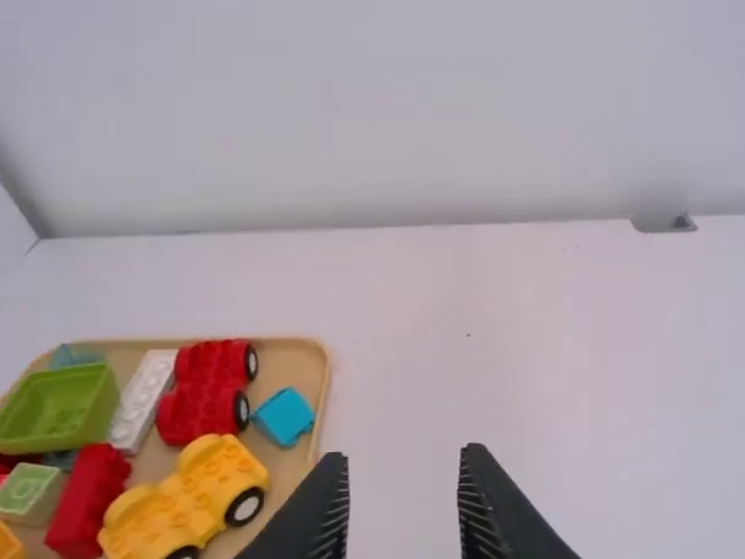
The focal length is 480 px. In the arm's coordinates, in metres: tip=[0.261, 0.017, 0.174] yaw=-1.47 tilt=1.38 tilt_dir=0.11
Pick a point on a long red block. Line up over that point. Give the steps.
Long red block: pixel (88, 504)
Spot straight below the gripper: below the picture
Offset right in the picture ≈ -0.207 m
Offset up in the picture ≈ 0.103 m
Picture right, in the arm's axes = (cos(yaw), sin(yaw)) = (cos(-1.47), sin(-1.47)) = (0.101, -0.995)
Picture up, in the arm's axes = (-sin(yaw), cos(yaw)) = (0.995, 0.101)
Move = offset right × picture right + offset up × picture up = -0.207 × (0.101, -0.995) + 0.103 × (0.995, 0.101) = (0.082, 0.216) m
New position = tip + move = (0.261, 0.017) + (0.082, 0.216) = (0.343, 0.233) m
Distance to move = √(0.082² + 0.216²) = 0.231 m
Lined up to begin with (within 0.02 m)? 0.231 ≥ 0.02, so no
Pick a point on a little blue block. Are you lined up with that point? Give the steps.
Little blue block: pixel (285, 417)
Spot straight below the gripper: below the picture
Offset right in the picture ≈ -0.097 m
Offset up in the picture ≈ 0.168 m
Picture right, in the arm's axes = (cos(yaw), sin(yaw)) = (cos(-1.47), sin(-1.47)) = (0.101, -0.995)
Picture up, in the arm's axes = (-sin(yaw), cos(yaw)) = (0.995, 0.101)
Move = offset right × picture right + offset up × picture up = -0.097 × (0.101, -0.995) + 0.168 × (0.995, 0.101) = (0.157, 0.113) m
New position = tip + move = (0.261, 0.017) + (0.157, 0.113) = (0.418, 0.130) m
Distance to move = √(0.157² + 0.113²) = 0.193 m
Lined up (within 0.02 m)? 0.193 ≥ 0.02, so no
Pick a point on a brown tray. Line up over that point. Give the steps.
Brown tray: pixel (295, 363)
Spot straight below the gripper: below the picture
Offset right in the picture ≈ -0.106 m
Offset up in the picture ≈ 0.240 m
Picture right, in the arm's axes = (cos(yaw), sin(yaw)) = (cos(-1.47), sin(-1.47)) = (0.101, -0.995)
Picture up, in the arm's axes = (-sin(yaw), cos(yaw)) = (0.995, 0.101)
Move = offset right × picture right + offset up × picture up = -0.106 × (0.101, -0.995) + 0.240 × (0.995, 0.101) = (0.228, 0.130) m
New position = tip + move = (0.261, 0.017) + (0.228, 0.130) = (0.489, 0.147) m
Distance to move = √(0.228² + 0.130²) = 0.262 m
Lined up to begin with (within 0.02 m)? 0.262 ≥ 0.02, so no
